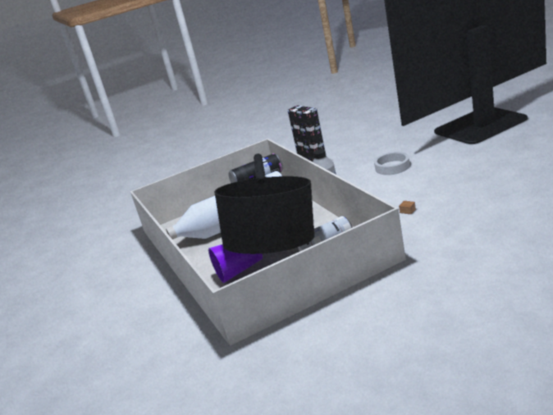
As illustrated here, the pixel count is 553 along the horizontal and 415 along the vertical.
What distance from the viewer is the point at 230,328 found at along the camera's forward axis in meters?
1.17

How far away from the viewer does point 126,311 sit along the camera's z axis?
135.9 cm

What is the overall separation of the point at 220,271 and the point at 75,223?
2.089 feet

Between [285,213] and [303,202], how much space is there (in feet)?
0.16

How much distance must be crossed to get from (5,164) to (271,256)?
150.7 centimetres

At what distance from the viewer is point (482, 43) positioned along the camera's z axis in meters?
1.69

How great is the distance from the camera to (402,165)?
1655 millimetres

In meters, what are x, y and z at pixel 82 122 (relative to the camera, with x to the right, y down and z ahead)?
(-0.842, -0.368, 2.780)

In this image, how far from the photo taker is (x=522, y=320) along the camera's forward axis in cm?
106.8

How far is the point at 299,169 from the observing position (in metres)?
1.62

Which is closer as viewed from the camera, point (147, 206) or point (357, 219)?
point (357, 219)

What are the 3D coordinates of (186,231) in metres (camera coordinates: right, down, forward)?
(-0.214, 0.058, 1.524)

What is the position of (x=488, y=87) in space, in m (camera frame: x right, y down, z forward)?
(0.579, -0.328, 1.745)

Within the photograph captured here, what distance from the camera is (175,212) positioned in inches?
66.86

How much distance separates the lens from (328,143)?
1.95m

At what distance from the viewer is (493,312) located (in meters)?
1.10

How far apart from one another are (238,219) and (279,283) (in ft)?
0.51

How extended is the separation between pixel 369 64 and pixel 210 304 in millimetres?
1689

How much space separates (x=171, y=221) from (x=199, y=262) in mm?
264
